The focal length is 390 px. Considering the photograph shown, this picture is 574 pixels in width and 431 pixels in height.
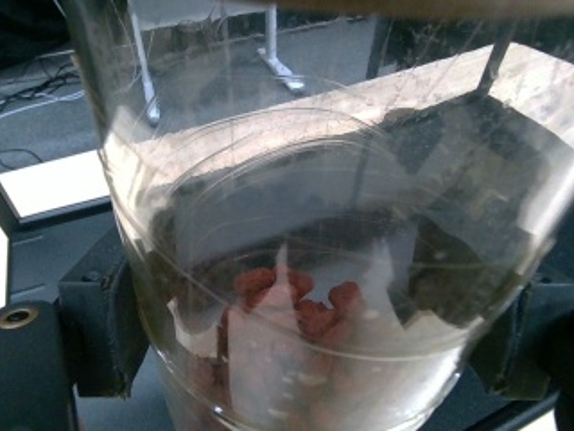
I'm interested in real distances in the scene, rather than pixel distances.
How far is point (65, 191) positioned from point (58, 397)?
0.258 meters

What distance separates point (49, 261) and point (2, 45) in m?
1.876

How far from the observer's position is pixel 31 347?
0.056 meters

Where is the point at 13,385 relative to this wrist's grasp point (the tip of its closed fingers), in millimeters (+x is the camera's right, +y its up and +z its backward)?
(-38, -15, 65)

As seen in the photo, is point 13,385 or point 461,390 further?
point 461,390

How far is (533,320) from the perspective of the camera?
7.4cm

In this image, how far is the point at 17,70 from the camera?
167.4 cm

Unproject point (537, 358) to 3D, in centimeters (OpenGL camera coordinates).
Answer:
(4.7, -2.7, -7.6)

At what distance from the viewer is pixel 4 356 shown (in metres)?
0.053

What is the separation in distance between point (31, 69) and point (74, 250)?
196.0cm

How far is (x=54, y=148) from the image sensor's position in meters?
1.313

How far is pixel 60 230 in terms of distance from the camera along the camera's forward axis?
228 mm

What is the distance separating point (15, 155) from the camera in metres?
1.292

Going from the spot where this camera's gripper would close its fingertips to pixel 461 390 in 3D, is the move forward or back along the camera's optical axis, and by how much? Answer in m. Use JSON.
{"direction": "forward", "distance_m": 0.052}

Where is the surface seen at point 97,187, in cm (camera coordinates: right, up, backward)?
(-13.6, 2.0, -27.0)

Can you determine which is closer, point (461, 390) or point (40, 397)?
point (40, 397)

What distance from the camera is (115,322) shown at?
6.9cm

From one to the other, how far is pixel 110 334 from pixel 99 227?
7.23 inches

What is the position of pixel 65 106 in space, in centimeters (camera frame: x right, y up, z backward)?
(-91.1, 44.6, -153.2)

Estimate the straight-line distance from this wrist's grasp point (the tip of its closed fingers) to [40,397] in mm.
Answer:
76

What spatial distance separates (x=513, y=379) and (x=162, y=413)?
127 millimetres

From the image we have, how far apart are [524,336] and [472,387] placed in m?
0.111

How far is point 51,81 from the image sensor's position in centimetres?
166.7
